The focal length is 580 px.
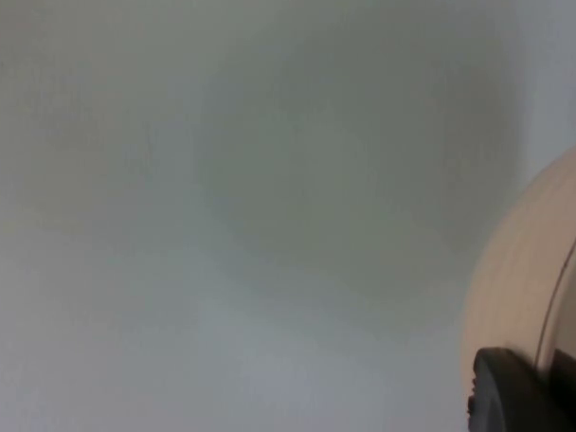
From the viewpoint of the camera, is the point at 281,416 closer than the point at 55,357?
No

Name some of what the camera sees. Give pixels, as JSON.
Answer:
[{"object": "bowl", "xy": [527, 277]}]

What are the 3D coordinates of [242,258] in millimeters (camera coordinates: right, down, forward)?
(-19, 18, 242)

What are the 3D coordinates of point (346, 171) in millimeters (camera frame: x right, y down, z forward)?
(25, -19, 248)

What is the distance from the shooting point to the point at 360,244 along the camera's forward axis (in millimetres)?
256

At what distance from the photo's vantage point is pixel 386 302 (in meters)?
0.26

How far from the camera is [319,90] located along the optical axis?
239 mm

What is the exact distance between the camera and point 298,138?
0.24m

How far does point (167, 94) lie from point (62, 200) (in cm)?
5.6

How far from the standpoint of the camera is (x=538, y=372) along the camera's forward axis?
0.348ft

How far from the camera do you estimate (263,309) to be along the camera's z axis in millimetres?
247

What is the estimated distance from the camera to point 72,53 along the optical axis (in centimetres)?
21.6

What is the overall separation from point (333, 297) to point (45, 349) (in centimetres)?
11.8

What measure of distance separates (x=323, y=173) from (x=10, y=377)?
14.6 cm

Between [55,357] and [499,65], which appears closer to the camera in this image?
[55,357]

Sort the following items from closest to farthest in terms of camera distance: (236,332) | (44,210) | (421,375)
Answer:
(44,210)
(236,332)
(421,375)

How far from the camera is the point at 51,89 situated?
215mm
